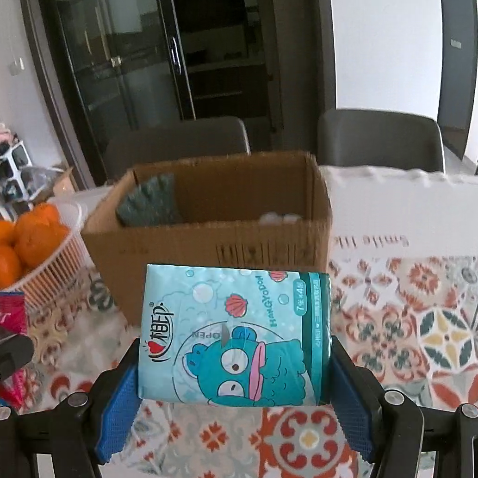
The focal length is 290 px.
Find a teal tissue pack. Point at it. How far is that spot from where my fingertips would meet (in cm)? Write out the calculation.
Where the fingertips would meet: pixel (236, 345), depth: about 12.9 cm
Teal tissue pack: pixel (223, 337), depth: about 9.8 cm
Forward = object depth - fingertip depth = 9.8 - 12.9 = -3.1 cm
Right of the fingertips: about -0.5 cm
Down from the fingertips: about -1.2 cm
Distance = sqrt(forward^2 + right^2 + down^2) = sqrt((-3.1)^2 + (-0.5)^2 + (-1.2)^2) = 3.4 cm
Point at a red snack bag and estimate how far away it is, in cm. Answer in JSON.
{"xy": [4, 316], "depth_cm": 13.1}
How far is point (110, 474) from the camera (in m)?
0.22
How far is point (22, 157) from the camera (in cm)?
137.7
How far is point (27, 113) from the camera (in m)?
1.23
